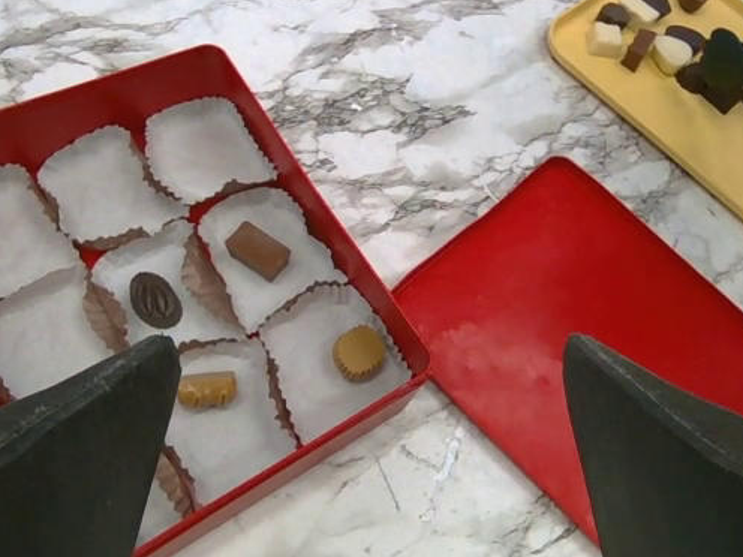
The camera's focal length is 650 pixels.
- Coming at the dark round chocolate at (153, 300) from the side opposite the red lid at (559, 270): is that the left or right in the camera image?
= left
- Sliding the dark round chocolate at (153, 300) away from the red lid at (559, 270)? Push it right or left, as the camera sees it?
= left
